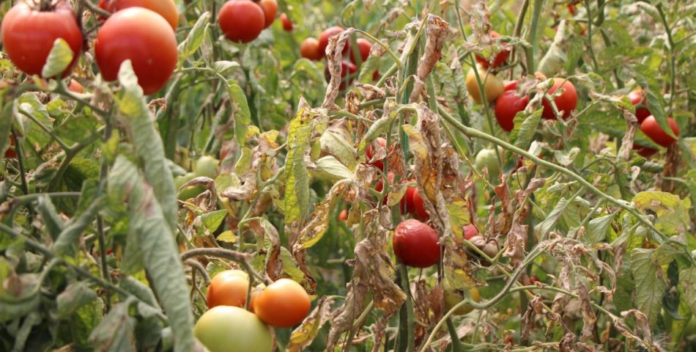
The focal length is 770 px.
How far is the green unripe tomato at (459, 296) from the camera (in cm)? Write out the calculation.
Endpoints: (443, 299), (480, 299)
Actual size: about 5.5 cm
Size in pixels = 480 - 443 = 37 px
Distance from the camera = focal length * actual size / size in pixels = 770 * 5.5 / 37 = 114.5 cm
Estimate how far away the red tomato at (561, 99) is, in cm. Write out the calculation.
Endpoints: (556, 77), (556, 119)
Actual size: about 7.4 cm
Size in pixels = 119 - 77 = 42 px
Distance from the camera = focal length * actual size / size in pixels = 770 * 7.4 / 42 = 135.7 cm
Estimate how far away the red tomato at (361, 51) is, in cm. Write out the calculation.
Endpoints: (365, 39), (354, 63)
Actual size: about 7.2 cm
Size in pixels = sqrt((365 - 354)^2 + (63 - 39)^2) = 26 px
Distance from the camera = focal length * actual size / size in pixels = 770 * 7.2 / 26 = 213.2 cm
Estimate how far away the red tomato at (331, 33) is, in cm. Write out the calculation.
Endpoints: (318, 44), (348, 44)
Actual size: about 7.8 cm
Size in pixels = 348 - 318 = 30 px
Distance from the camera = focal length * actual size / size in pixels = 770 * 7.8 / 30 = 200.2 cm
